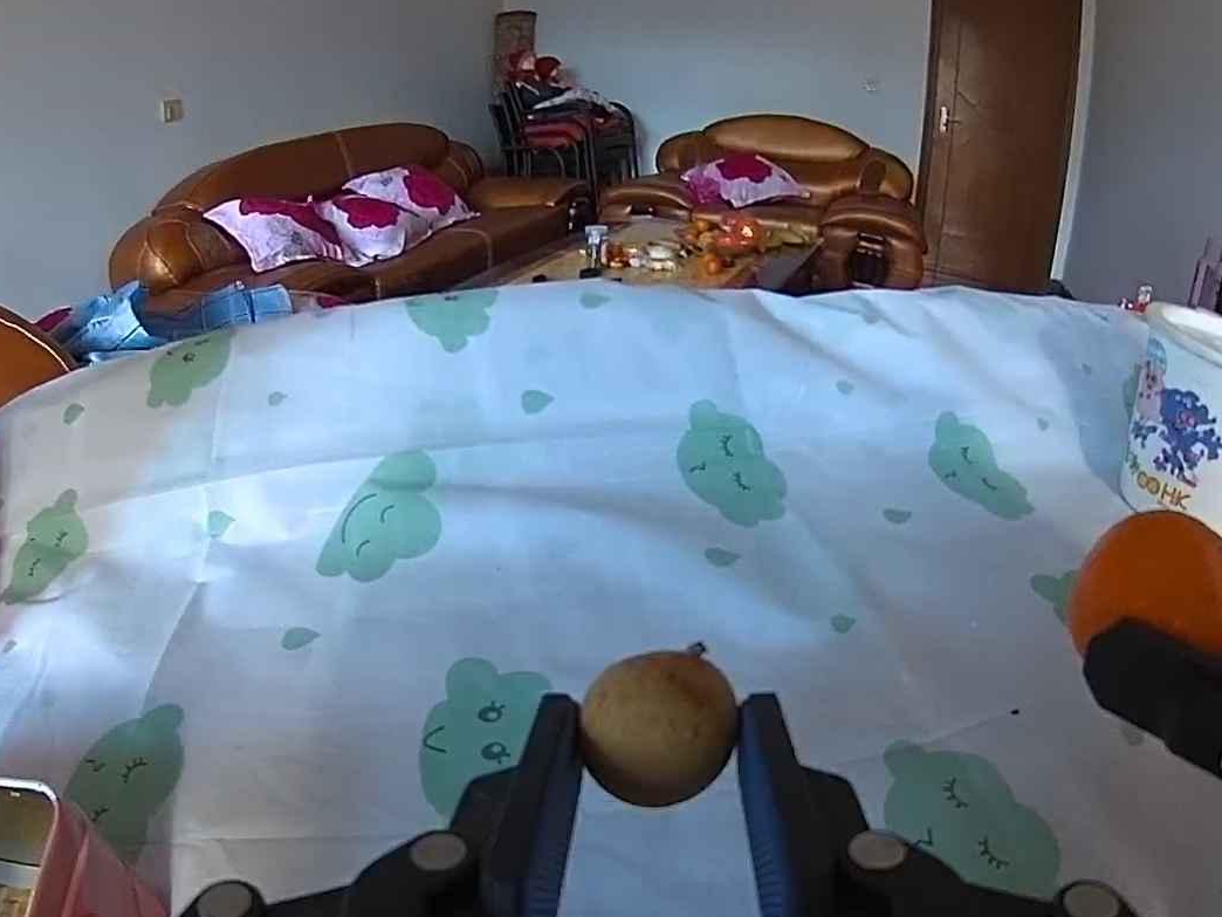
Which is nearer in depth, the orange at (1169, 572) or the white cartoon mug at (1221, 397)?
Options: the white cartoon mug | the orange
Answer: the orange
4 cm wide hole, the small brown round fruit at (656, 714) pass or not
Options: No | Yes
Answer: Yes
